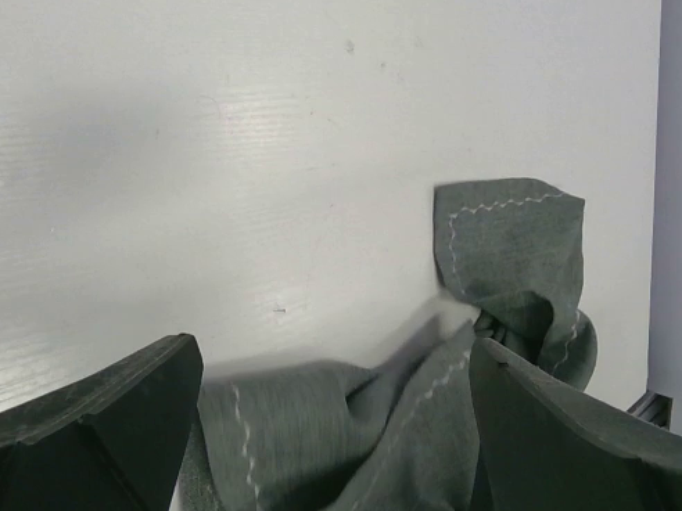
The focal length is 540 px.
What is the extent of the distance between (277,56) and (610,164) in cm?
44.7

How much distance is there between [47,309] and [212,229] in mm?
90

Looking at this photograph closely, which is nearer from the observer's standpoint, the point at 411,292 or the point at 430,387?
the point at 430,387

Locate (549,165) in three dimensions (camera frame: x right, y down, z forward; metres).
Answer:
(0.199, -0.086, 0.518)

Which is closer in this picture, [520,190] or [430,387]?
[430,387]

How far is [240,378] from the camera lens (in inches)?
12.32

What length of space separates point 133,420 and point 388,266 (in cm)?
29.2

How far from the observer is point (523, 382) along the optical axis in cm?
10.3

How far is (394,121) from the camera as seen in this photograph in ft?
1.24

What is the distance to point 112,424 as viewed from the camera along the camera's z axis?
96 mm

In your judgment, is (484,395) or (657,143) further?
(657,143)

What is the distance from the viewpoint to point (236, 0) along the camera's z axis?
0.29 meters

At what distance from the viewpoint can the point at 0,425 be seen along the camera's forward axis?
0.08 m

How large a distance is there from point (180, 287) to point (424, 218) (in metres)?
0.20

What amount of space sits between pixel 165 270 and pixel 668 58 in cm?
71.7

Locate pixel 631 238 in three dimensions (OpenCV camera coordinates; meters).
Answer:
(0.361, -0.020, 0.665)

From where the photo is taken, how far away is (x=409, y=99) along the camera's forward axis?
38.4cm

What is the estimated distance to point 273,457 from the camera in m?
0.33

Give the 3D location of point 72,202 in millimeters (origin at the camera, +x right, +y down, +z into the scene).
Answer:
(-122, -24, 248)

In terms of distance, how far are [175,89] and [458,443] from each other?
0.31 m

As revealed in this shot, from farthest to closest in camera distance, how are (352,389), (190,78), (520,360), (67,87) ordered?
(352,389) > (190,78) > (67,87) > (520,360)

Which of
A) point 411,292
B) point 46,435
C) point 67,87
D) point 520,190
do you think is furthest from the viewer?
point 520,190

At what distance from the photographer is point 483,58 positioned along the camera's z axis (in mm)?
435
